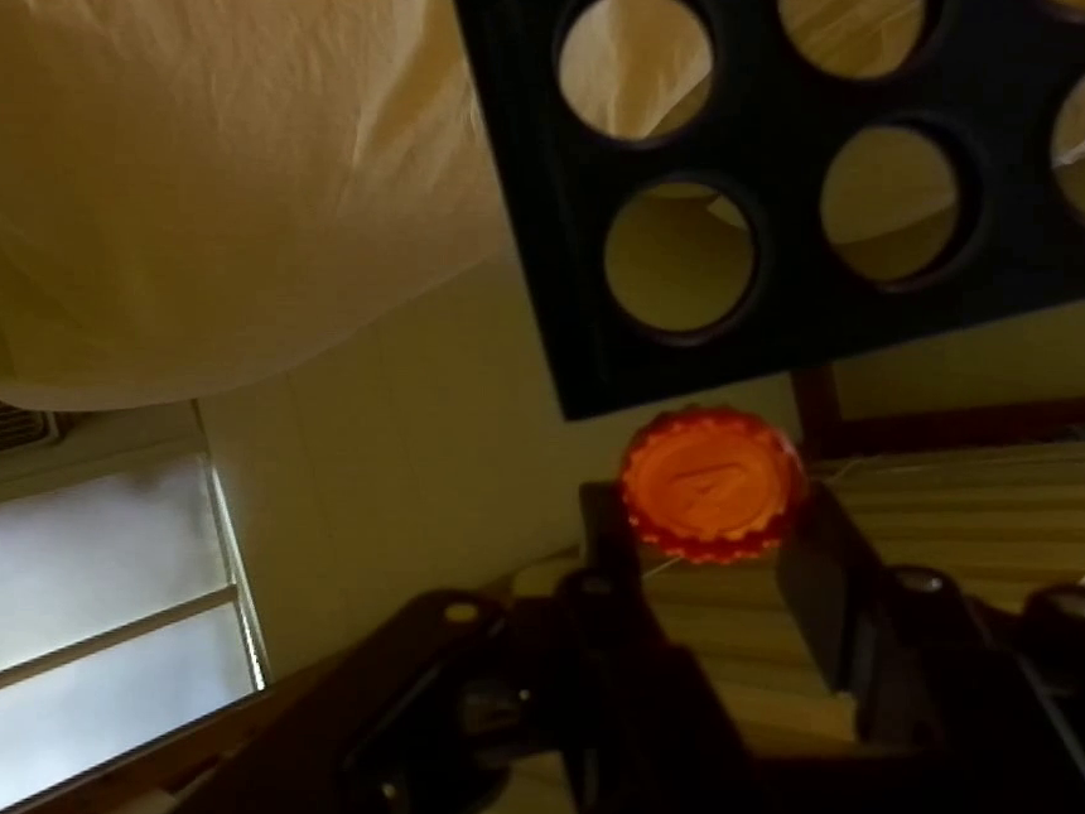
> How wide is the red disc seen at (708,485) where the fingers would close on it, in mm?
Around 32 millimetres
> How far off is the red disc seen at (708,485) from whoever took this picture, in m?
Around 0.158 metres
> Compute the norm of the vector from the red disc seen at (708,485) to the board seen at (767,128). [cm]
Around 5.8 centimetres
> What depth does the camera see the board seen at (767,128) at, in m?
Around 0.142 metres
